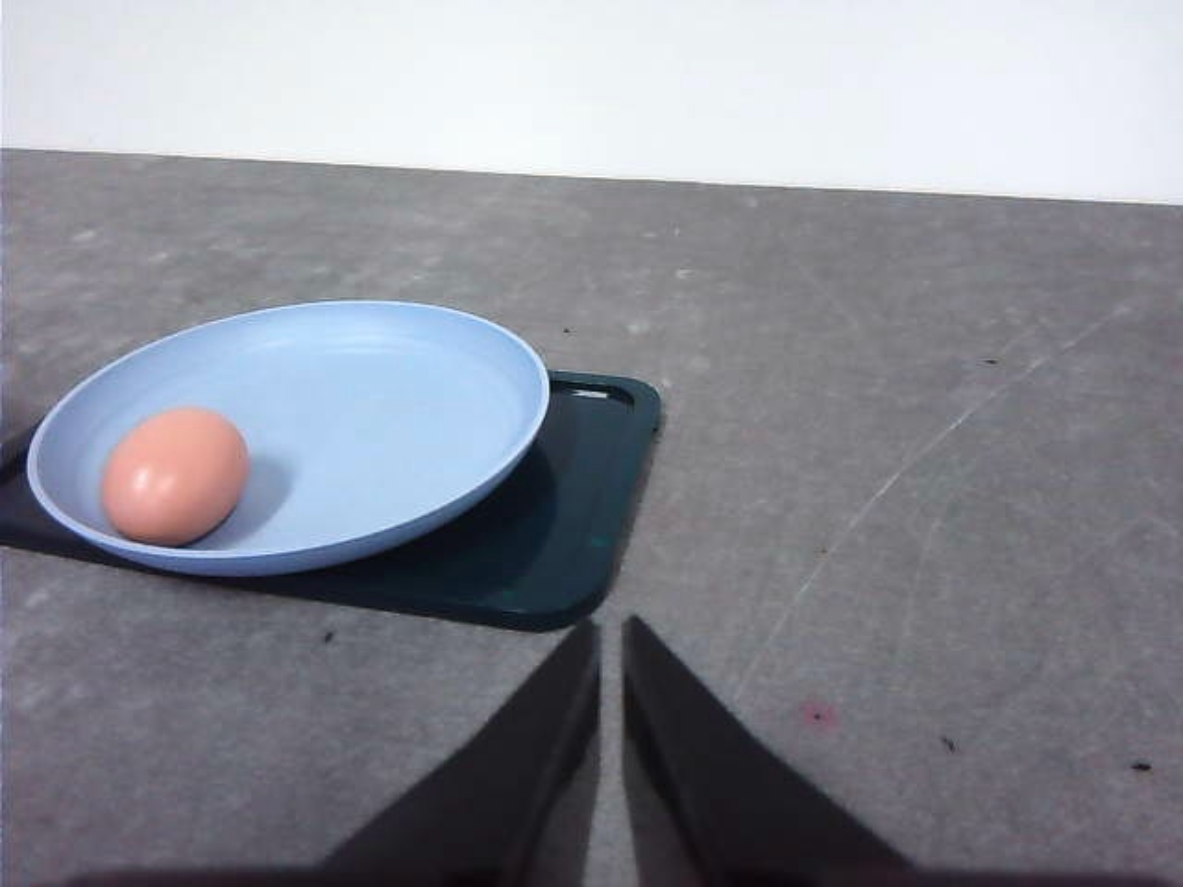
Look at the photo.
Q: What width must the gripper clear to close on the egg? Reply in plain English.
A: For the egg, the width is 2.1 in.
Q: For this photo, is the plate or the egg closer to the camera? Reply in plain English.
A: Looking at the plate and the egg, the camera sits closer to the egg.
